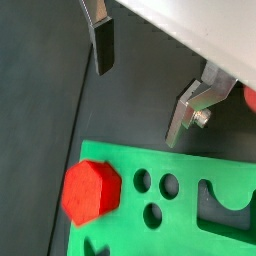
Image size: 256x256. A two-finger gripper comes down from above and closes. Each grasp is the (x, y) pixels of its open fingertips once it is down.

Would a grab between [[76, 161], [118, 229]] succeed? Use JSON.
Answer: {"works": true}

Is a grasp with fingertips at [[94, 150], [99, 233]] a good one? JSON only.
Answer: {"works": true}

